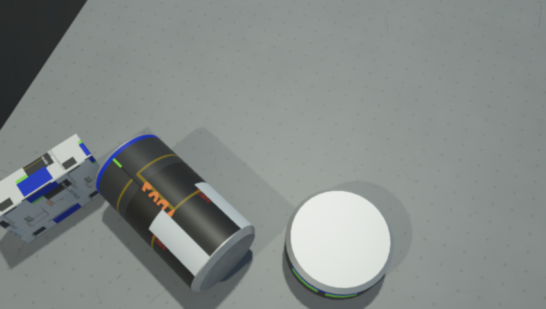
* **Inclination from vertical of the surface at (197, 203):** 70 degrees
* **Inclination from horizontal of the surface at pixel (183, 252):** 37 degrees
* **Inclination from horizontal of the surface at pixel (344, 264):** 0 degrees
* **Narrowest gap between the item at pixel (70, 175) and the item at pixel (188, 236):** 0.8 centimeters
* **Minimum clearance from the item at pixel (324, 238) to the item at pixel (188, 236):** 2.4 centimeters
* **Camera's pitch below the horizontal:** 64 degrees
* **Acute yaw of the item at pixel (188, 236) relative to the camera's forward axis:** 47 degrees
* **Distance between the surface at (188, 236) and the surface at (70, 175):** 11.1 centimeters
